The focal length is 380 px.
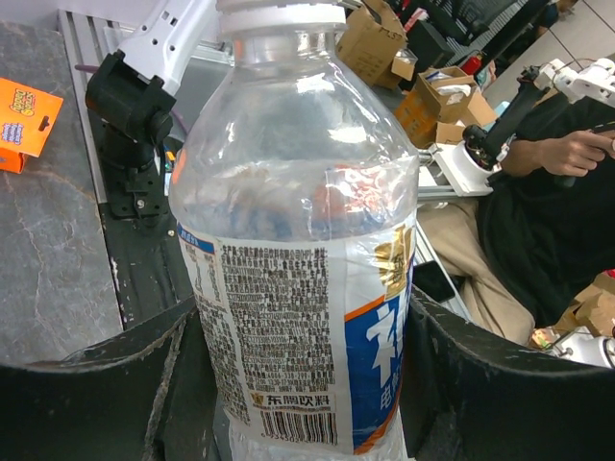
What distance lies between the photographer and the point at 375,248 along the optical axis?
0.08 meters

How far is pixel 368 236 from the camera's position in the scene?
0.08 m

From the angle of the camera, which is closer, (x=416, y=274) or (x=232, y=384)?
(x=232, y=384)

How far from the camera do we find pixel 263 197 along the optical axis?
7.7 centimetres

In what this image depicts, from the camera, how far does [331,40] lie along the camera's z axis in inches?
3.46

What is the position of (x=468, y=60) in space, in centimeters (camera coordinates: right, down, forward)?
(129.6, -143.5, 312.0)

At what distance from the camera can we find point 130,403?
64 mm

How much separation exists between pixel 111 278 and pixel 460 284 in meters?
0.82

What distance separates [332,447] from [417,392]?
0.094 ft

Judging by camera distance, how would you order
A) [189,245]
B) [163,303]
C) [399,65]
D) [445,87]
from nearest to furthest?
[189,245], [163,303], [445,87], [399,65]

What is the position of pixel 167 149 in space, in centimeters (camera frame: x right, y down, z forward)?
(-22.2, -12.5, 57.1)

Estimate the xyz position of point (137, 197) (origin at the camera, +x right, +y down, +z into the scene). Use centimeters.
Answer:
(-23.0, -4.5, 49.1)

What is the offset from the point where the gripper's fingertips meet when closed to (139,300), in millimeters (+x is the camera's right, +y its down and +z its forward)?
(-198, 60, 284)

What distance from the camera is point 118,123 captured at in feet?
1.37

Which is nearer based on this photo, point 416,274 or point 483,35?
point 416,274

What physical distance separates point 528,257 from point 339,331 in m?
0.94

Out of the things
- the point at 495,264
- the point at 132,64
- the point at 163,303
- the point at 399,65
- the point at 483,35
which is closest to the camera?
the point at 132,64

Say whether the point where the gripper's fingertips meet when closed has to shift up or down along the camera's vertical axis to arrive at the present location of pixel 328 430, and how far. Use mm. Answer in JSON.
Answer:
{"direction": "down", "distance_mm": 34}

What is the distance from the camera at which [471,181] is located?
3.038ft

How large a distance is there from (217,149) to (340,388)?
2.56 inches

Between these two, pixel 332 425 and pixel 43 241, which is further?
pixel 43 241

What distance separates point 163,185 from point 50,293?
19.9 cm

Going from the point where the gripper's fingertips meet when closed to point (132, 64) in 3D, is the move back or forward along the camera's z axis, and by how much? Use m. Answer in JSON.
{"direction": "forward", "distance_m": 0.255}

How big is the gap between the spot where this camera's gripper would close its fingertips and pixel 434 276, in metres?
0.61

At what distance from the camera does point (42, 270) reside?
1.309 ft

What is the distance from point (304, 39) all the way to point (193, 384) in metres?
0.09

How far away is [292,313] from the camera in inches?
3.34
